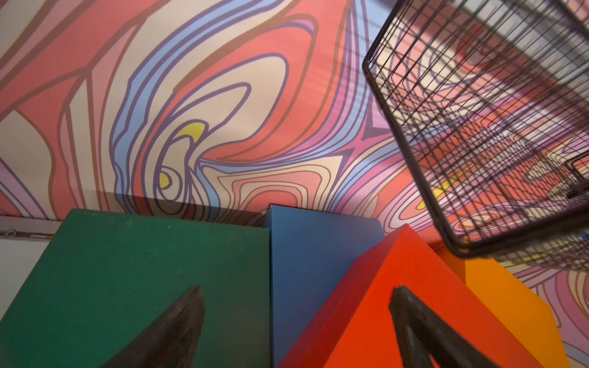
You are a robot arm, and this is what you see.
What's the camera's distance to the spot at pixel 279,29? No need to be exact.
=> About 0.19 m.
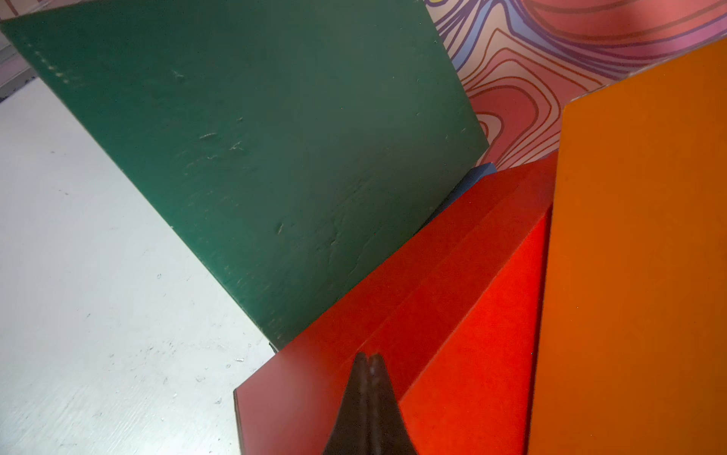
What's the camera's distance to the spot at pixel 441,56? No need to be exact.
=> About 0.31 m.
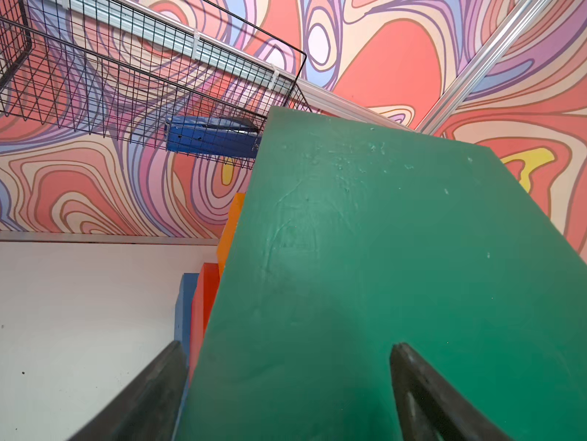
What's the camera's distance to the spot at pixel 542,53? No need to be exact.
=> About 0.48 m.
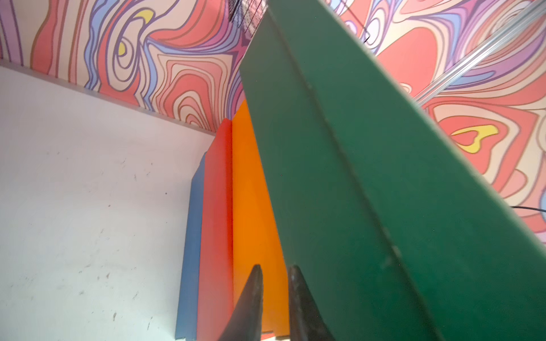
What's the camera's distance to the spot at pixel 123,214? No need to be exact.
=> About 0.40 m.
